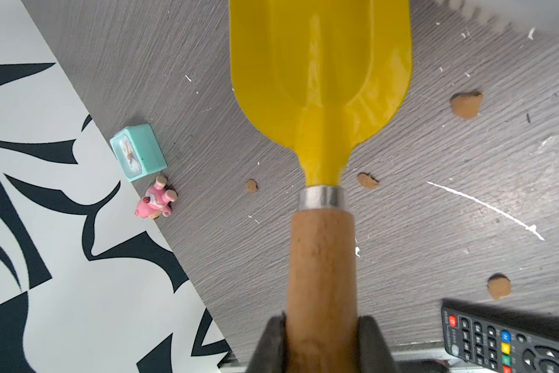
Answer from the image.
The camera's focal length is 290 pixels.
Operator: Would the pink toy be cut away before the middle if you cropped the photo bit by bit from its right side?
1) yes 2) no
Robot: 2
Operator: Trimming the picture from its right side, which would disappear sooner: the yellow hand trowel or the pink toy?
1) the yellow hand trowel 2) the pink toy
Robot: 1
